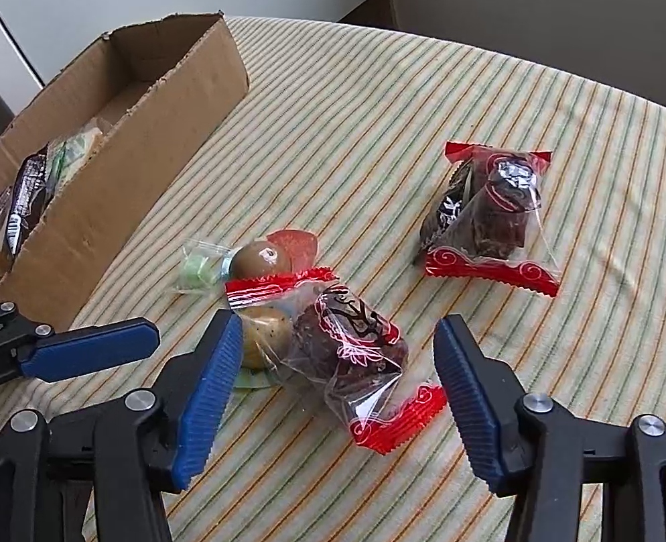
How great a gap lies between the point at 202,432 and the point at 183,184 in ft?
0.65

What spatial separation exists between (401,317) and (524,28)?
2.112 ft

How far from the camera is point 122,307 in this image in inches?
8.08

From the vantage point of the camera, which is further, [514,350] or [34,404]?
[34,404]

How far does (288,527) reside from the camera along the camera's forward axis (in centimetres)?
13.7

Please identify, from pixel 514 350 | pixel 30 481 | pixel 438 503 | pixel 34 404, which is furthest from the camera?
pixel 34 404

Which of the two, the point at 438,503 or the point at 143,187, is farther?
the point at 143,187

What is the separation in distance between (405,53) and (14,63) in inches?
13.27

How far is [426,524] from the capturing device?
12.8cm

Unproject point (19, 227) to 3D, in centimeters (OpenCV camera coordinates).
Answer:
(-15.9, -1.6, 16.6)

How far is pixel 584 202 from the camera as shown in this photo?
0.18 meters

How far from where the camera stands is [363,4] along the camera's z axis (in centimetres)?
65.2

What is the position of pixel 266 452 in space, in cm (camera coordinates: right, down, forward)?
(-2.6, 7.4, 15.4)

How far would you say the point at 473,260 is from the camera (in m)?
0.16

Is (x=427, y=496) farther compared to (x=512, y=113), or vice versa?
(x=512, y=113)

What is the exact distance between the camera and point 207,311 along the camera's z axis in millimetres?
193

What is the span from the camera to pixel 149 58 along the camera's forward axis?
304 millimetres

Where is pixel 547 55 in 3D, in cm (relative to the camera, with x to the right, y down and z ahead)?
(37.5, -35.9, 57.2)

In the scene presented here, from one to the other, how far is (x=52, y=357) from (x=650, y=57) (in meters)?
0.77

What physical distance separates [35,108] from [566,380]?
40.8cm

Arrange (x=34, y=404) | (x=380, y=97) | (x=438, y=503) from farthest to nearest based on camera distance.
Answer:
(x=380, y=97) → (x=34, y=404) → (x=438, y=503)

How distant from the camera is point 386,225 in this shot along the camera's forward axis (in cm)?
19.8

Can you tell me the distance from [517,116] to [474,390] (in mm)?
188
